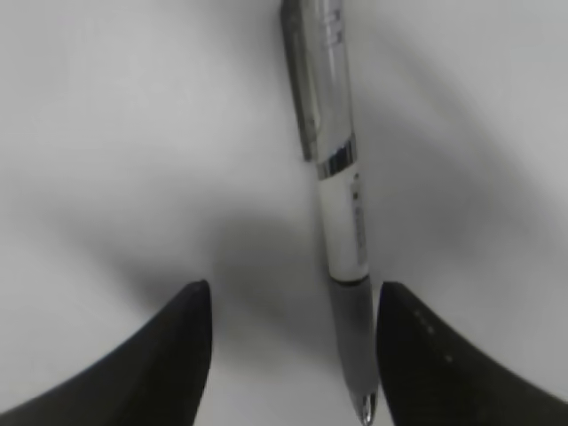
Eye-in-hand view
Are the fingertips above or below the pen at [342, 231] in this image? Below.
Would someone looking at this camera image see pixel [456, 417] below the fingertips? Yes.
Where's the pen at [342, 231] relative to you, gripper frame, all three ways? Right by 1.3 centimeters, up by 2.2 centimeters, forward by 0.6 centimeters.
